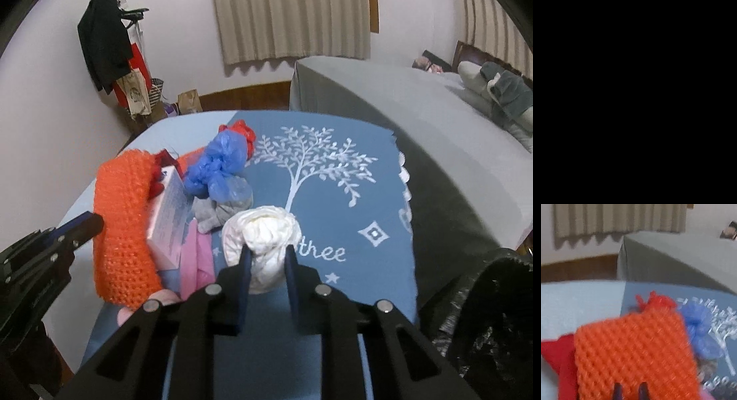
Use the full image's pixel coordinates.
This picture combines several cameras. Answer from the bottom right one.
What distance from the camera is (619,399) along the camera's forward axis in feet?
0.315

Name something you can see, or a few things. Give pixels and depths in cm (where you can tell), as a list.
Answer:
- red bag [560,363]: 16.8 cm
- orange foam net [632,369]

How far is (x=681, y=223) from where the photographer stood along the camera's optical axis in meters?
2.235

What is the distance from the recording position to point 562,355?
0.173 meters

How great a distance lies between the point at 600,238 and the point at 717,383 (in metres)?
2.065

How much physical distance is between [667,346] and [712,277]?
2.502ft

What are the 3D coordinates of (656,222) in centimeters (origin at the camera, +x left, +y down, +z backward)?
(-21.7, -95.9, -216.2)

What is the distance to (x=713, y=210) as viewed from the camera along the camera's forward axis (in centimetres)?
245.7

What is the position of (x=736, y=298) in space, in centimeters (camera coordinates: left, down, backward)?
(-25.4, -1.8, -45.7)

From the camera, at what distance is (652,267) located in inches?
50.88

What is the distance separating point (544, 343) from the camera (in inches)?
7.65

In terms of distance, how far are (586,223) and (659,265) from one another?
3.607 ft

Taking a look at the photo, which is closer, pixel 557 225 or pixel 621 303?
pixel 621 303

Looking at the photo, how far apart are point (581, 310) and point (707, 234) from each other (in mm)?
2734

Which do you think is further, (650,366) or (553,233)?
(553,233)

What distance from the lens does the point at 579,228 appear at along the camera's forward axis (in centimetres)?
182.3

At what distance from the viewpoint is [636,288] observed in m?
0.448

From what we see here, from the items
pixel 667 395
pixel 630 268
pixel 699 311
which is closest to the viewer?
pixel 667 395
